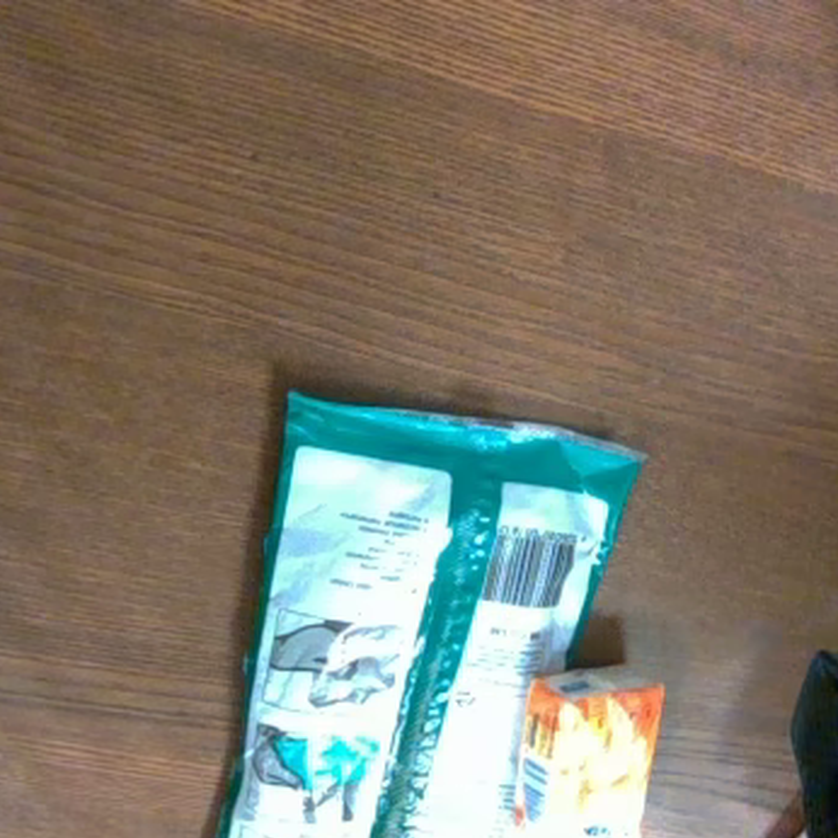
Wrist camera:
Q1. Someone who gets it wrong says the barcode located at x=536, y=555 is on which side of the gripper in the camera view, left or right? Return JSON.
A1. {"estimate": "left"}

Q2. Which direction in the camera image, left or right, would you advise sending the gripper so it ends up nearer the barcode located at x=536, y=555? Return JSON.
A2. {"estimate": "right"}

